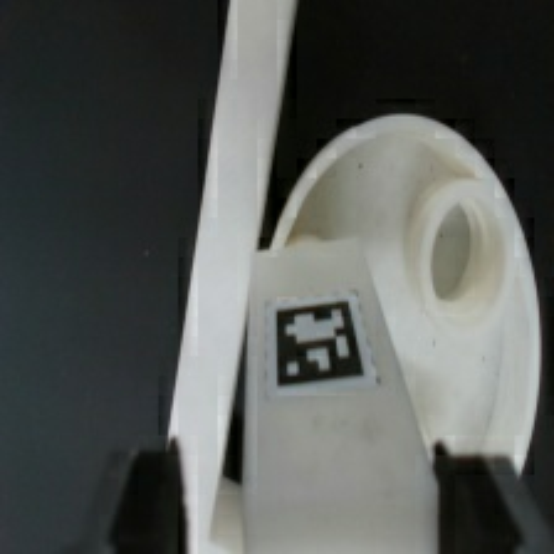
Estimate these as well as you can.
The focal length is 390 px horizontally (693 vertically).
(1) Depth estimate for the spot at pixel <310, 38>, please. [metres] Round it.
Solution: 0.16 metres.
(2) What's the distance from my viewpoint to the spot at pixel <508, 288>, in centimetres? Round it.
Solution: 14 centimetres.
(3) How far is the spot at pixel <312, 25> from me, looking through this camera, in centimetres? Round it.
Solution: 16 centimetres.
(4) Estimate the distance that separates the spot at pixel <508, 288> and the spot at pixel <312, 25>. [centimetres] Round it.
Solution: 9 centimetres.
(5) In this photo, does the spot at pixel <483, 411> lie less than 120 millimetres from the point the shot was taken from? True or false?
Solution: False.
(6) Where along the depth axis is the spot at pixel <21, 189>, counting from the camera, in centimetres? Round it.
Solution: 17 centimetres.
